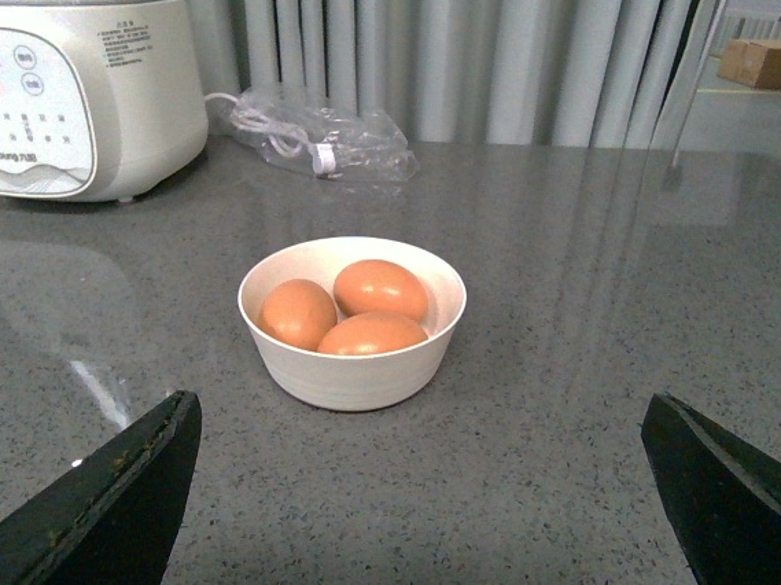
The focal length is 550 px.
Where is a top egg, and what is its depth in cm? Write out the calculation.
Position in the image: (372, 286)
Edge pixels: (334, 285), (425, 292)
Size in the image = √((425 - 334)² + (292 - 285)²) = 91 px
Real size ≈ 5.3 cm
Depth = focal length × real size / size in the image = 550 × 5.3 / 91 = 32.0 cm
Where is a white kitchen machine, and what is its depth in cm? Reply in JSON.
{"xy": [67, 95], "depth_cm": 41.3}
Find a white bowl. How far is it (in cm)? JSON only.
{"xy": [327, 382], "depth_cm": 25.2}
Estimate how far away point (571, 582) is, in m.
0.200
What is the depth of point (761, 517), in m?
0.074
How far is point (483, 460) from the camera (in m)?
0.249
